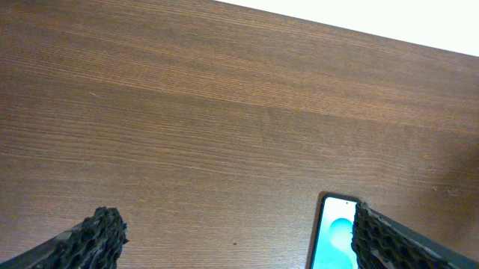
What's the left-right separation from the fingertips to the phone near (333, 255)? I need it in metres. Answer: To line the gripper up with the phone near (333, 255), it needs to move 0.139 metres right.
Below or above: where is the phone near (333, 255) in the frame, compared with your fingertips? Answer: In the frame, the phone near (333, 255) is below the fingertips.
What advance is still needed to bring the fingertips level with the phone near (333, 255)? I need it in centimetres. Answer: Counting only the direction the gripper points, the phone near (333, 255) is ahead of the jaw tips by 17.3 centimetres.
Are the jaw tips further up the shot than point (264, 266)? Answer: Yes.
